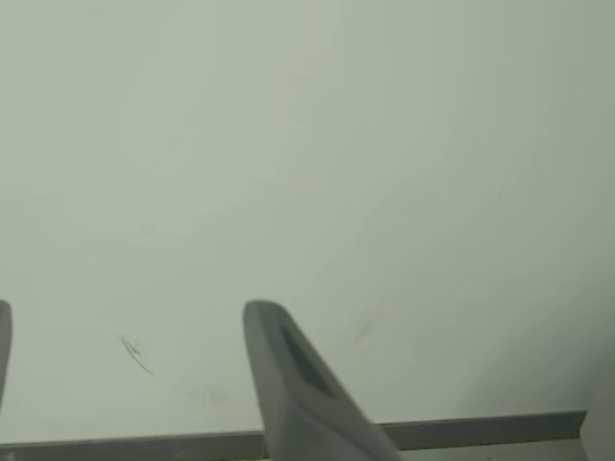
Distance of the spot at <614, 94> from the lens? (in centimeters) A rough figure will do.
61 cm
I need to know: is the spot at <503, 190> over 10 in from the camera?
Yes
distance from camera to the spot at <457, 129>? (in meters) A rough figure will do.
0.59 m
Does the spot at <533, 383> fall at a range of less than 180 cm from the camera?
Yes
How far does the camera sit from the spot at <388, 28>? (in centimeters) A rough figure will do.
52 cm
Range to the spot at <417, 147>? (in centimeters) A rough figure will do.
58 cm
